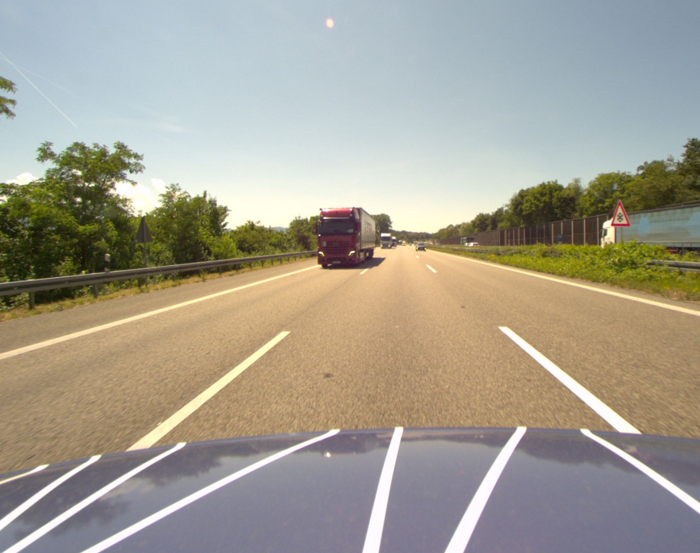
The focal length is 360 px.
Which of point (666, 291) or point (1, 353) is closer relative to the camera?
point (1, 353)

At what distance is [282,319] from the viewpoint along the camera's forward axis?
8.53 m

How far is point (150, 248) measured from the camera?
1951cm

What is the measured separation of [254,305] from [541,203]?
70361 mm

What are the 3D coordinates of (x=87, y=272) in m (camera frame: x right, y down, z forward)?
(-9.98, -0.25, 15.75)

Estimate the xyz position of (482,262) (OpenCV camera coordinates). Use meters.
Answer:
(9.67, -1.01, 24.93)

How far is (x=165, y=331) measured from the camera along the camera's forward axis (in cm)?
794

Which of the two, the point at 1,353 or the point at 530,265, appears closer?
the point at 1,353

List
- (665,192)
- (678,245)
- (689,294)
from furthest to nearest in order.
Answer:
(665,192) > (678,245) > (689,294)

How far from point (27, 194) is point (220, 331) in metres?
12.6

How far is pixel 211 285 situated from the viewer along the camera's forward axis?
16.3 meters

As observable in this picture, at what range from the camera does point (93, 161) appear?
17275mm

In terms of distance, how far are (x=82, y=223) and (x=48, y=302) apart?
14.9 ft

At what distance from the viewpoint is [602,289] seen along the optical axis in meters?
10.5

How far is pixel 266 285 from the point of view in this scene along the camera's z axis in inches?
613

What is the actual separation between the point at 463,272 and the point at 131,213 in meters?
16.5

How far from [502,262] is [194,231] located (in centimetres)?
1876

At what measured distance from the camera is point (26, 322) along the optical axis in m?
9.86

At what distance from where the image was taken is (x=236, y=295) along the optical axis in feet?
41.8

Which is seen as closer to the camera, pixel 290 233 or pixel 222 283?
pixel 222 283

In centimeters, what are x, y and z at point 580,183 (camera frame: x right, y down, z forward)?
(3982, -1593, 5612)

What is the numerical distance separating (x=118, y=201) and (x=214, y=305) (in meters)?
12.5

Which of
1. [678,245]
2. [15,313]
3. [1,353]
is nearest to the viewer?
[1,353]
